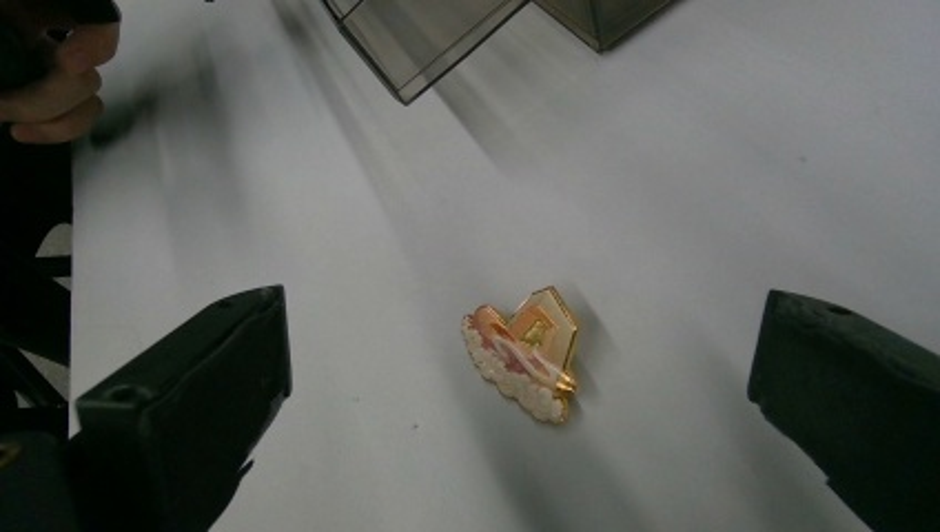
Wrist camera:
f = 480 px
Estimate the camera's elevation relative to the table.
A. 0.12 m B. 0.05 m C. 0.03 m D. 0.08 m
A
